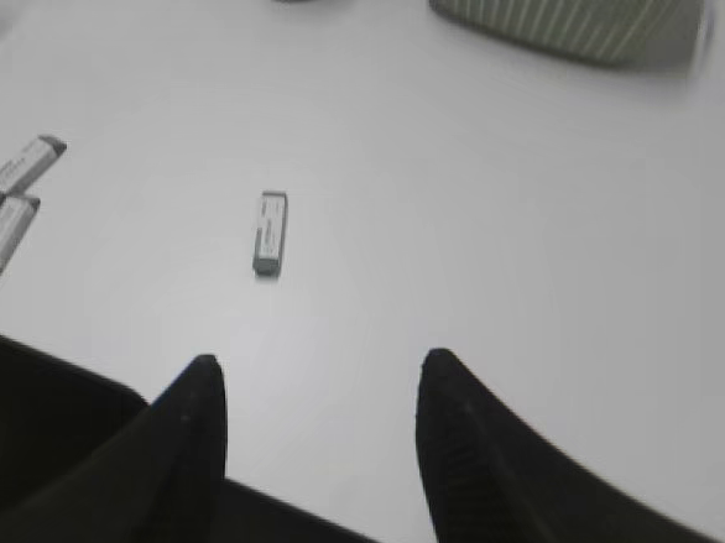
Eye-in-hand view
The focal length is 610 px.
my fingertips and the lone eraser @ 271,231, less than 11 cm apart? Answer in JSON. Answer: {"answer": false}
